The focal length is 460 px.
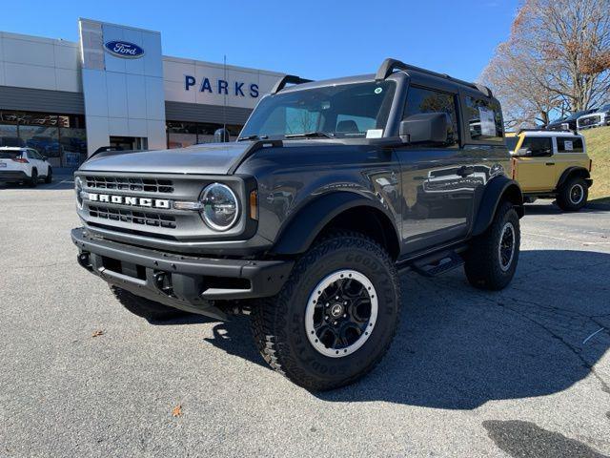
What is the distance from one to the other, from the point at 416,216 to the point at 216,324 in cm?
184

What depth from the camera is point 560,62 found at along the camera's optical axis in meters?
31.0

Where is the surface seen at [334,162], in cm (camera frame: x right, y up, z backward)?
(18, 40, -280)

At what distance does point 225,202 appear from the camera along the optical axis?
2.38 metres

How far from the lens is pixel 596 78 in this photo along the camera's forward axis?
3158 cm

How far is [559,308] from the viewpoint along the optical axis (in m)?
4.35

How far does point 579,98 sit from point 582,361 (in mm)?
34558

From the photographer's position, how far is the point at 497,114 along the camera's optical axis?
204 inches

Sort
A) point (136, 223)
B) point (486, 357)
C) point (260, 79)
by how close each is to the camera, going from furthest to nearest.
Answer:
1. point (260, 79)
2. point (486, 357)
3. point (136, 223)

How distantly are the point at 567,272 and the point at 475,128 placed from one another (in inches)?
98.1

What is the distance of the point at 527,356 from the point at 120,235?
2.89 meters

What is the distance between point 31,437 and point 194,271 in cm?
114

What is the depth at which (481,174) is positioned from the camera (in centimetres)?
446

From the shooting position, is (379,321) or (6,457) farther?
(379,321)

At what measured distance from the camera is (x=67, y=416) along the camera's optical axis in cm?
248

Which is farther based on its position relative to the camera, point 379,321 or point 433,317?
point 433,317

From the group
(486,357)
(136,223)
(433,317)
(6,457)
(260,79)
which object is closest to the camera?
(6,457)

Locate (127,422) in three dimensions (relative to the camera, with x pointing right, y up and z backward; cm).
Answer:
(-94, -102, -244)

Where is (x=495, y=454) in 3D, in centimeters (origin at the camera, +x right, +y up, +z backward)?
(91, -108, -222)

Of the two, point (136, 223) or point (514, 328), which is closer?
point (136, 223)

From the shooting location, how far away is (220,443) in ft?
7.48

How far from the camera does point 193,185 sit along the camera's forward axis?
96.3 inches

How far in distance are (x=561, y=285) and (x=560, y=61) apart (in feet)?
104
